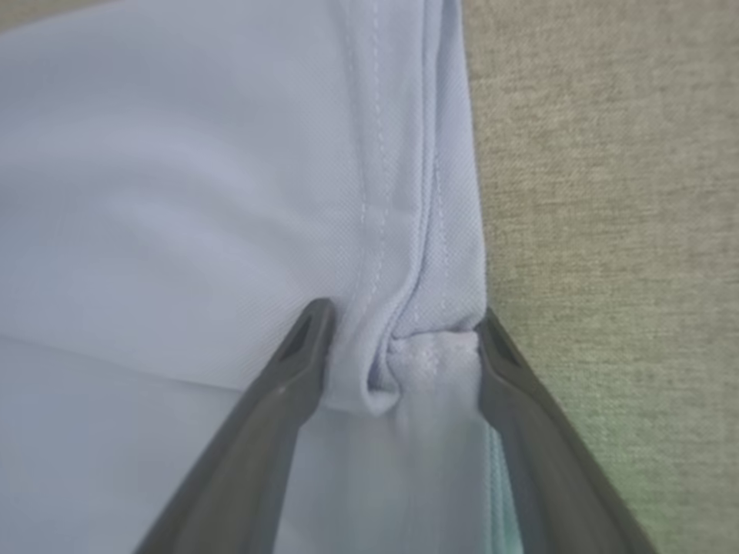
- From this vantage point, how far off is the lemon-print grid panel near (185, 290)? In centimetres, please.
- no lemon-print grid panel in this image
